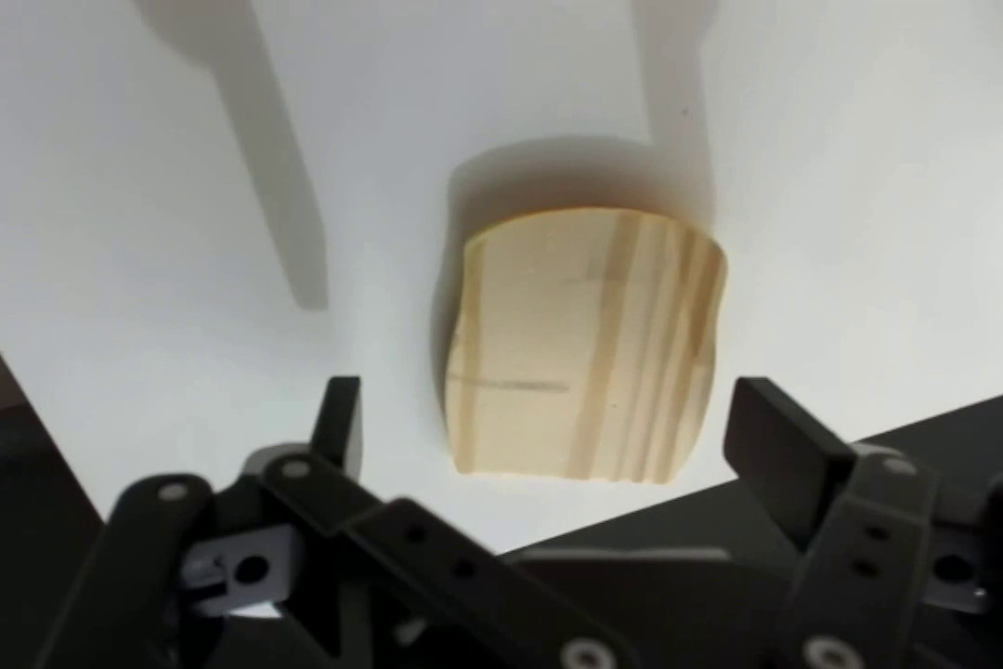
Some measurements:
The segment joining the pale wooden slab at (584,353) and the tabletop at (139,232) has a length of 0.109 m.
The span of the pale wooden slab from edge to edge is 0.065 m.
